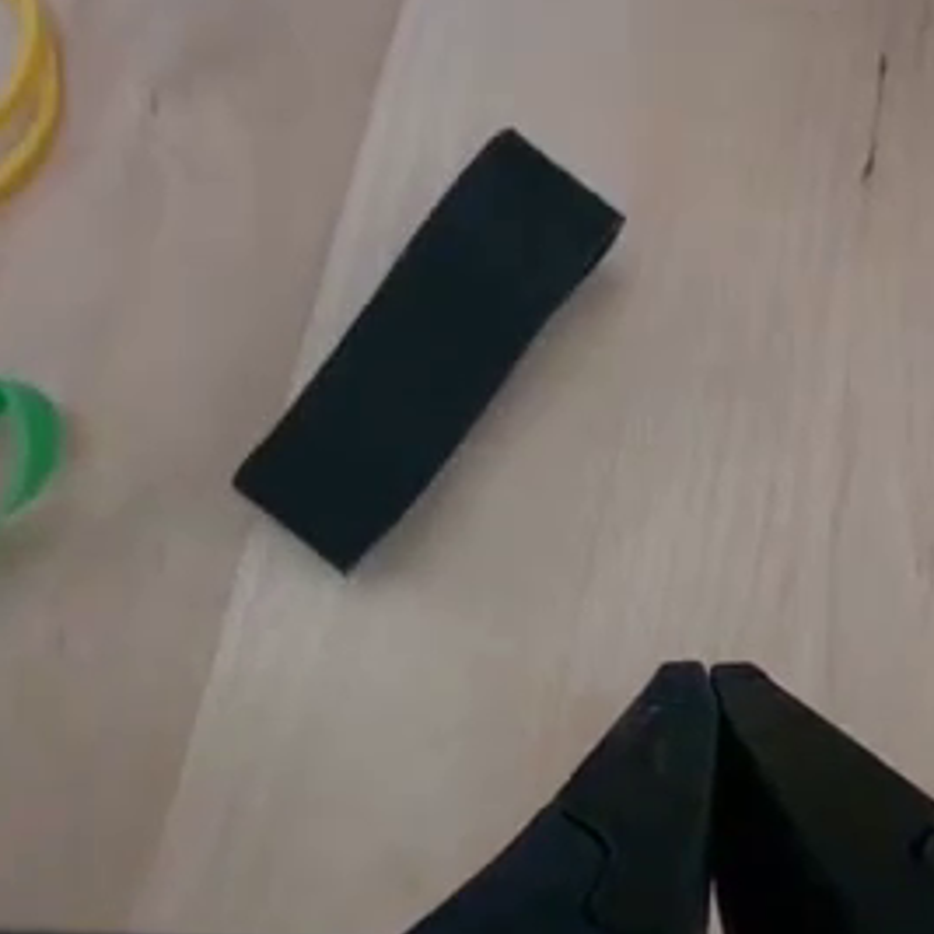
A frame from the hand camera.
The estimated width of the black block is twenty millimetres.
Relative to the camera, the black block sits at a depth of one hundred forty-five millimetres.
The real-world length of the black block comes to approximately fifty-nine millimetres.
